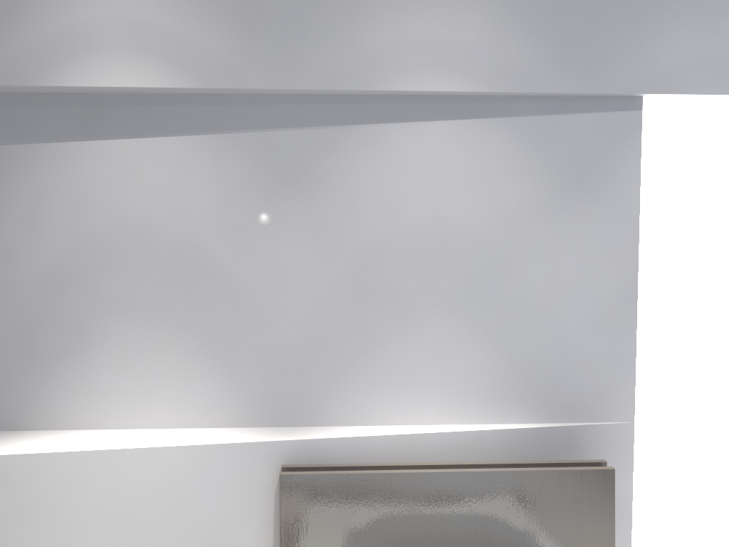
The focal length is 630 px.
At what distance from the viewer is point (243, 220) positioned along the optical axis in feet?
6.79

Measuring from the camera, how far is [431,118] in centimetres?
207

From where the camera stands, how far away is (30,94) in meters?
2.02

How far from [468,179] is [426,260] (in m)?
0.30

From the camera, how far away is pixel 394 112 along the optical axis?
6.78ft

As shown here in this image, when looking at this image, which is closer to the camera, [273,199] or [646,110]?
[273,199]

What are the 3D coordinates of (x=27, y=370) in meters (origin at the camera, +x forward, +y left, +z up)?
(2.07, 1.11, -0.32)

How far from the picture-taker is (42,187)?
2.04 m

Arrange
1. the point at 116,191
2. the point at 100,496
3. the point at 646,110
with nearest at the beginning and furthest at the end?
the point at 100,496, the point at 116,191, the point at 646,110

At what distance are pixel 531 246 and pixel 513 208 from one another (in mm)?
142

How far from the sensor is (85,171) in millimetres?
2042

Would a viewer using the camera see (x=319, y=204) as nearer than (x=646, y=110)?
Yes

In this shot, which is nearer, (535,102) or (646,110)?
(535,102)

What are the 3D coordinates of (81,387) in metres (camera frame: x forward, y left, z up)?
(2.09, 0.93, -0.38)

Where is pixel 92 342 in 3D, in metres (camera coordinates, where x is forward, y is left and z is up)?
(2.08, 0.89, -0.23)

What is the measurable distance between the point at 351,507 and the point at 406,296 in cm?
69

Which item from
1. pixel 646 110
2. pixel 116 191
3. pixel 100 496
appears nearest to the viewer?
pixel 100 496

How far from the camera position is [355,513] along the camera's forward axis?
75.4 inches

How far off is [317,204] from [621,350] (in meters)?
1.14

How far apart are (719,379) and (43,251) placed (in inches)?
126

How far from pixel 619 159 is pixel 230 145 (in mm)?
1289

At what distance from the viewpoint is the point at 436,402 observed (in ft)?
7.00

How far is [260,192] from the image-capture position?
2066 mm
